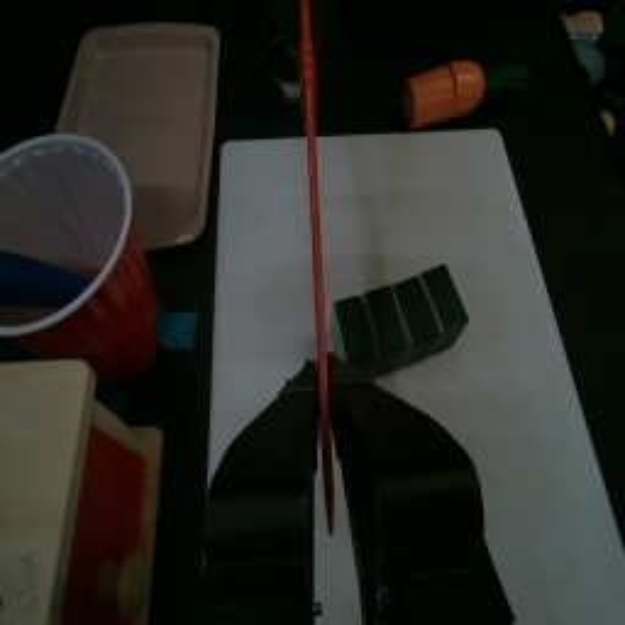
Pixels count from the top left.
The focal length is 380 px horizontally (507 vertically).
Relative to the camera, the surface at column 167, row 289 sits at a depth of 303mm.
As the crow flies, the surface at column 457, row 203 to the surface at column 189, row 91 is 280mm.
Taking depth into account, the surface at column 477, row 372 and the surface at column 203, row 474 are 196mm apart.
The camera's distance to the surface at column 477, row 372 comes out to 266mm.
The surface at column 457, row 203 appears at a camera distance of 322mm.
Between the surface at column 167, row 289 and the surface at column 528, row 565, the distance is 288mm.
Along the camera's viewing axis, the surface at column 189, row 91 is 388mm out.
